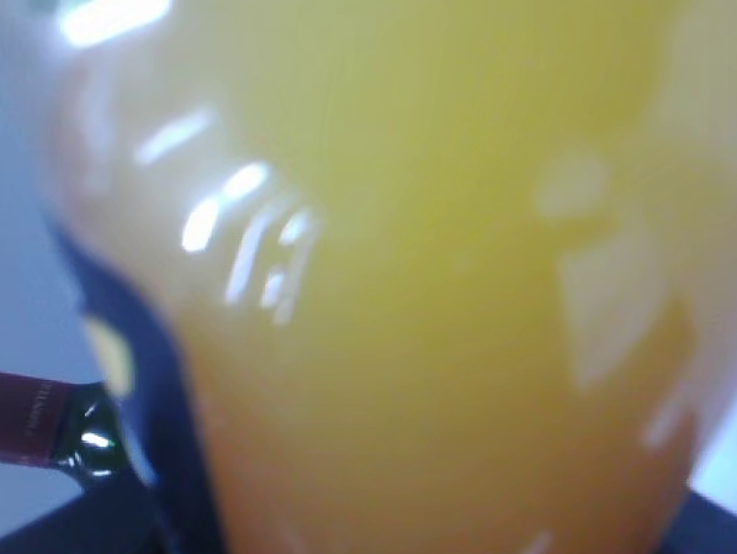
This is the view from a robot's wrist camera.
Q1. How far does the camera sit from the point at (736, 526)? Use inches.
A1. The point at (736, 526) sits about 2.7 in away.

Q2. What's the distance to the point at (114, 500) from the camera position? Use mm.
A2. 76 mm.

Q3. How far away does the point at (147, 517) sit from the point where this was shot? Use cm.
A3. It's 7.2 cm away.

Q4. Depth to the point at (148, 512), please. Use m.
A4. Around 0.073 m.

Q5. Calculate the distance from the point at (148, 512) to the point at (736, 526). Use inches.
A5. Looks like 2.7 in.

